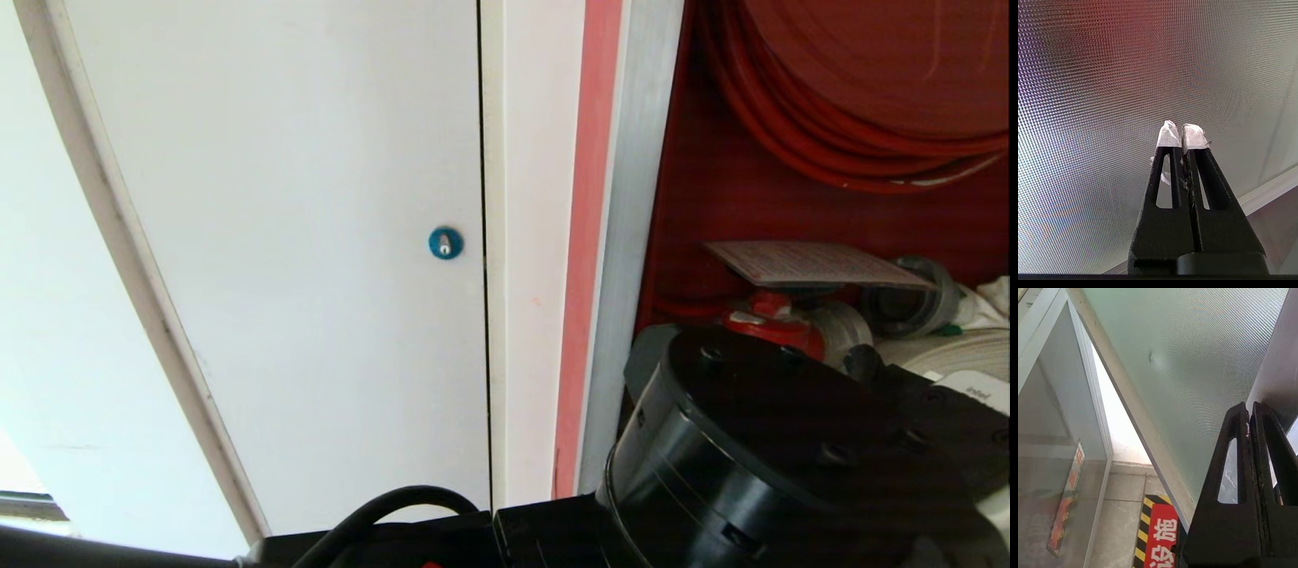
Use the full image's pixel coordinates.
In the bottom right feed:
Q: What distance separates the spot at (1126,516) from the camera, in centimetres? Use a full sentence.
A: The camera sees the spot at (1126,516) at a depth of 165.8cm.
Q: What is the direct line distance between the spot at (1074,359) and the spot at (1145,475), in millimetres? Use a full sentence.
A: Between the spot at (1074,359) and the spot at (1145,475), the distance is 1126mm.
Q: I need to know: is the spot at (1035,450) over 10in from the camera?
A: yes
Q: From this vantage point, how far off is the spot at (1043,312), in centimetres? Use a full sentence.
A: The spot at (1043,312) appears at a camera distance of 63.7cm.
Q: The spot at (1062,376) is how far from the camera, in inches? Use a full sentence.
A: In this image, the depth of the spot at (1062,376) is roughly 30.2in.
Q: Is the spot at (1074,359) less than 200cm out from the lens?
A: yes
